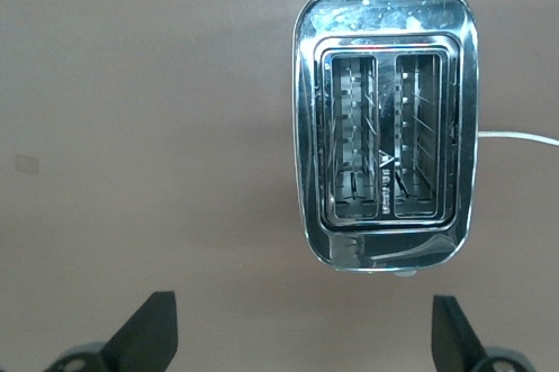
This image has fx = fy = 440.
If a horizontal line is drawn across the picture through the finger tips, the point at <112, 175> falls above it.
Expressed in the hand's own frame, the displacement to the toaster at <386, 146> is 0.055 m right, 0.036 m up and 0.210 m forward.
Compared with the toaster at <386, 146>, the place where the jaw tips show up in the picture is lower.
